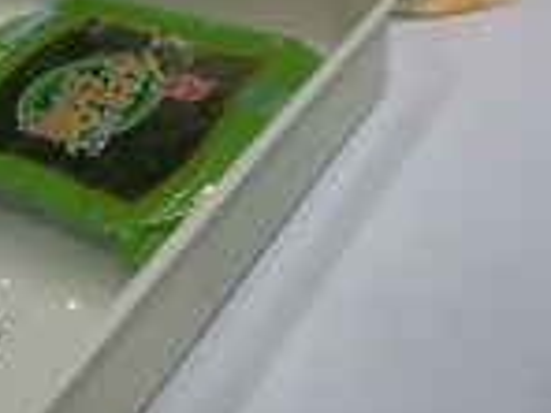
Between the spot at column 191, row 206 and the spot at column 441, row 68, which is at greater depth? Between the spot at column 191, row 206 and the spot at column 441, row 68, the greater distance from the camera belongs to the spot at column 441, row 68.
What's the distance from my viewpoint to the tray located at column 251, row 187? The camera depth at the tray located at column 251, row 187 is 221 millimetres.
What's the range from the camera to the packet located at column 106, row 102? The camera sees the packet located at column 106, row 102 at a depth of 276 millimetres.
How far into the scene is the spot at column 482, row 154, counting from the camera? The spot at column 482, row 154 has a depth from the camera of 266 millimetres.
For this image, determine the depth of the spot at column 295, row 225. The distance from the camera to the spot at column 295, row 225 is 253 millimetres.
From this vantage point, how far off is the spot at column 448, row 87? From the lens, the spot at column 448, row 87 is about 296 millimetres away.
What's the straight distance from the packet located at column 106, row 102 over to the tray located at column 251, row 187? A straight line from the packet located at column 106, row 102 to the tray located at column 251, row 187 would be 81 millimetres long.
